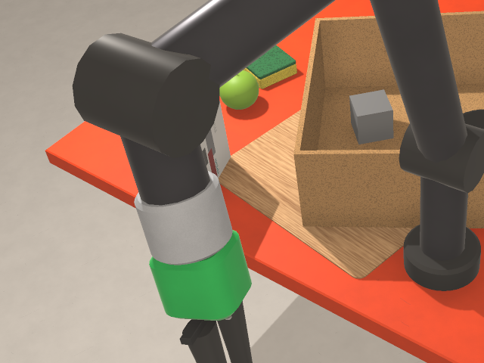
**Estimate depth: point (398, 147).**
1089 mm.

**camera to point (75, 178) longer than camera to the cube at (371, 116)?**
Yes.

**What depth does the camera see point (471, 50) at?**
1133 mm.

